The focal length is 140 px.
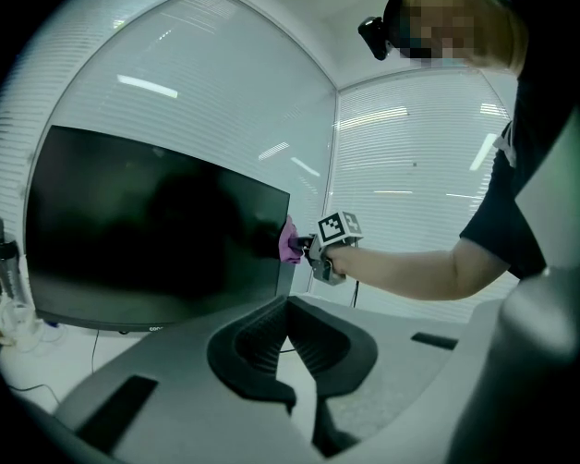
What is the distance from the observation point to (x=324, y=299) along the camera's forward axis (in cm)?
80.3

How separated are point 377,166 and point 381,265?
71.4cm

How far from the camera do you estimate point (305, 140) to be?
684 millimetres

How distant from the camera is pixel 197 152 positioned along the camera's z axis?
35.2 centimetres

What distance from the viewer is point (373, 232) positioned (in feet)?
2.234

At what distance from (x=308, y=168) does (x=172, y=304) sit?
789mm

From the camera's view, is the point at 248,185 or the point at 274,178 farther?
the point at 274,178

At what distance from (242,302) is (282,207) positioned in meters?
0.285

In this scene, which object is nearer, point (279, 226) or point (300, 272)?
point (279, 226)

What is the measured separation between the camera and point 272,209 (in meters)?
0.379

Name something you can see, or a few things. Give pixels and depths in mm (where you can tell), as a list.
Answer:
- cloth (288, 243): 408 mm
- monitor (150, 237)

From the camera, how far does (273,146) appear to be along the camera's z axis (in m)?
0.551

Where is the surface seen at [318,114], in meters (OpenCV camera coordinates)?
(0.184, -0.767, 0.736)

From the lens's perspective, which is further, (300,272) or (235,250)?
(300,272)

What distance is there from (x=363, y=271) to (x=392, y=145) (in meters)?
0.817

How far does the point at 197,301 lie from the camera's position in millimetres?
251

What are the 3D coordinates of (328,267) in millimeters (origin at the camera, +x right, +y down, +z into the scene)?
(87, 81, 306)

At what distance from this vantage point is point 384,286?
0.224 meters
